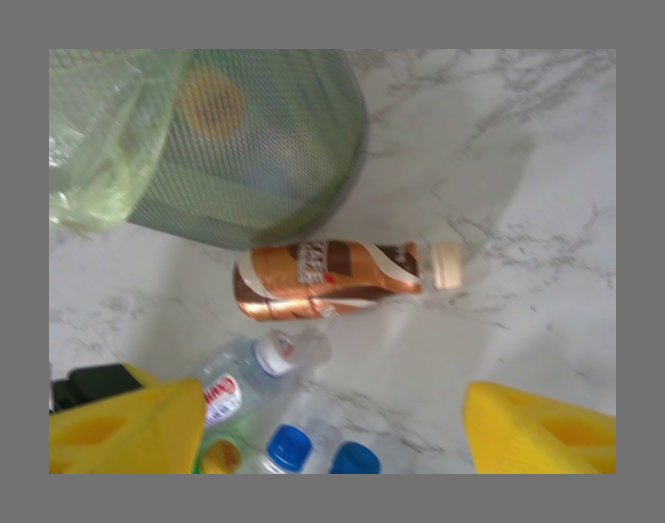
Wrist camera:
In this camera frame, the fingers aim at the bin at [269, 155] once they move up.
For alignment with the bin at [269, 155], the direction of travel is left.
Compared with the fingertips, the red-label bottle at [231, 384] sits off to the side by 8cm to the left.
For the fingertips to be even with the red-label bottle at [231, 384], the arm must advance 13cm.
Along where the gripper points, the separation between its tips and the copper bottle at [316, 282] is 14cm.
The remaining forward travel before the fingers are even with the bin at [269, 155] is 15cm.
